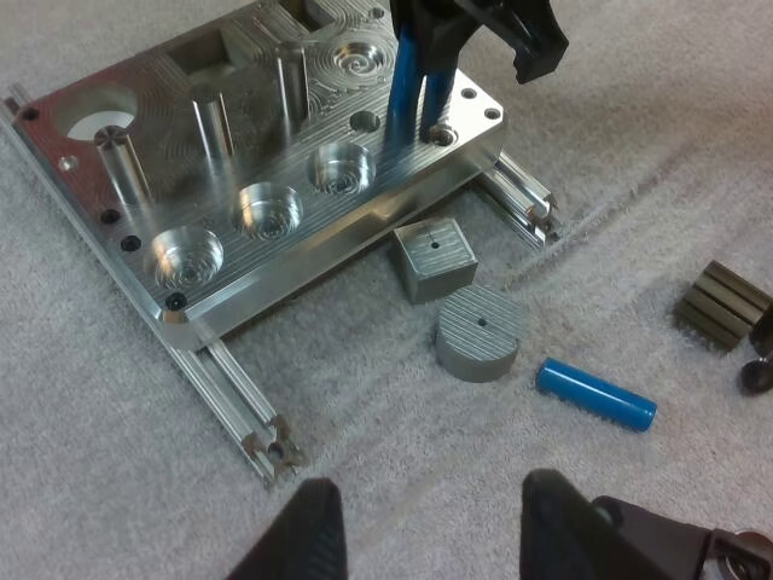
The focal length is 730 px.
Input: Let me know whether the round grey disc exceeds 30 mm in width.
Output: yes
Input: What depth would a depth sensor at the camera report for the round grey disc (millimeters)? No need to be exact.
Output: roughly 395 mm
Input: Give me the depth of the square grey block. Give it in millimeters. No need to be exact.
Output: roughly 418 mm
